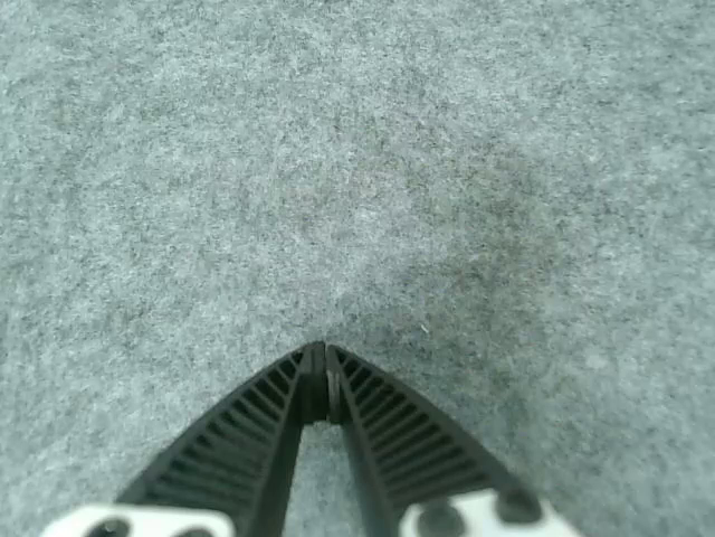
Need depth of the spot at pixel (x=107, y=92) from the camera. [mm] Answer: It's about 195mm away.
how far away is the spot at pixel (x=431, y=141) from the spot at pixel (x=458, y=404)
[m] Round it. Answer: I get 0.09m.
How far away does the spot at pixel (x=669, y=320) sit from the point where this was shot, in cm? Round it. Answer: I'd estimate 16cm.
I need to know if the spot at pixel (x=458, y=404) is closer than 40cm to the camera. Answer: Yes
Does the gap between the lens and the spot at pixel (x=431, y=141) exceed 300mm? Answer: No
